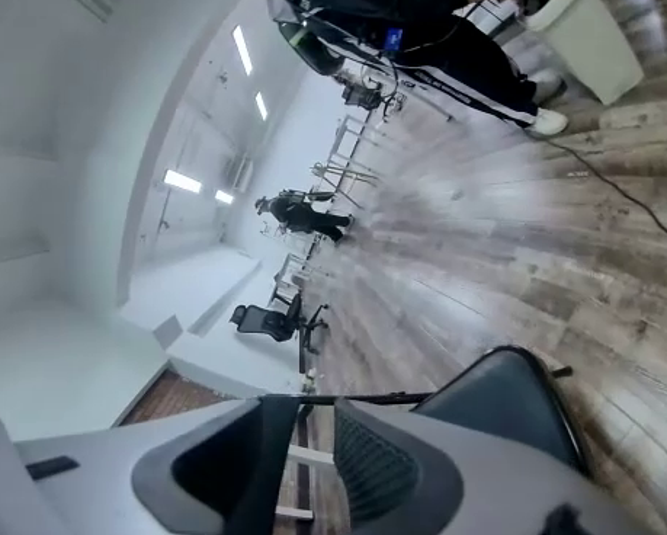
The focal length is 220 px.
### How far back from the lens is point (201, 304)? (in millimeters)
Approximately 2619 millimeters.

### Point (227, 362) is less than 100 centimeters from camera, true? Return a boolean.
false

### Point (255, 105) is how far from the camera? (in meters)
Point (255, 105) sits about 4.757 meters away.

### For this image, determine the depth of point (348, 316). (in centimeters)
208.0 centimeters, roughly.

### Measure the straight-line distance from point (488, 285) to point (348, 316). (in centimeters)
~141.8 centimeters

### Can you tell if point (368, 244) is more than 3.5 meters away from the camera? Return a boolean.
false

